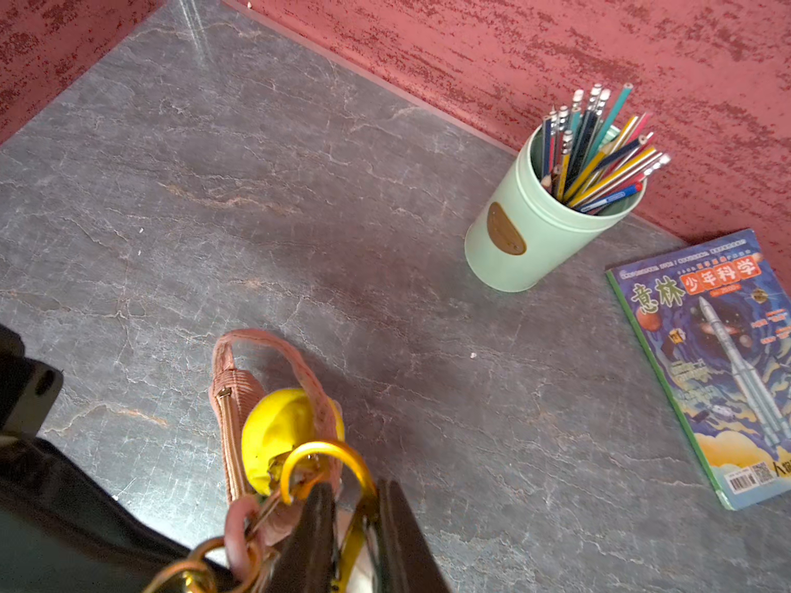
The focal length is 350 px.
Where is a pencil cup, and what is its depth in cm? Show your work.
Pixel: (527, 234)
Edges: (495, 191), (580, 248)
Apparent span = sqrt((580 - 495)^2 + (248 - 191)^2) = 102 px
Actual span: about 9.4 cm
Distance from the camera = focal length * actual span / apparent span = 350 * 9.4 / 102 = 32.3 cm
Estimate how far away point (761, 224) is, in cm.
42.6
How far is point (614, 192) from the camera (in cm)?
31.4
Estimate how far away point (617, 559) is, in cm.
34.7
